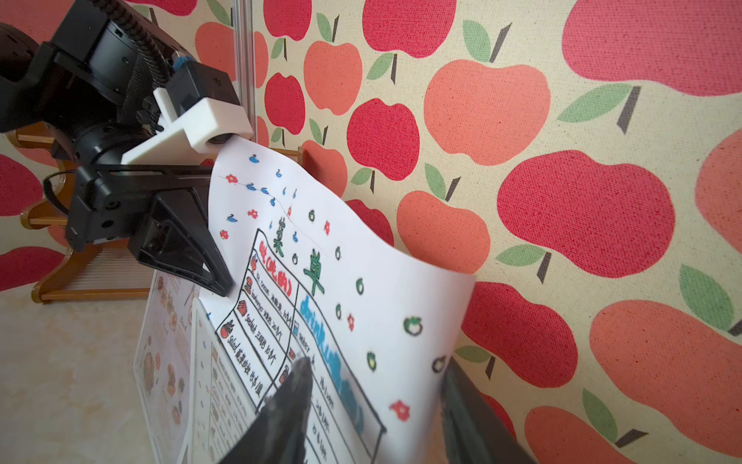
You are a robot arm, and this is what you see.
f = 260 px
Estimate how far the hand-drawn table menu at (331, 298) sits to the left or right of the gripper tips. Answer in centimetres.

left: 2.2 centimetres

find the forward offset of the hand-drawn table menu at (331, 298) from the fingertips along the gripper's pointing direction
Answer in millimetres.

40 millimetres

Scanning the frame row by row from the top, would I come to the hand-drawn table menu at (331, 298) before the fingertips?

yes

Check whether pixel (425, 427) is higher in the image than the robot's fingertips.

no

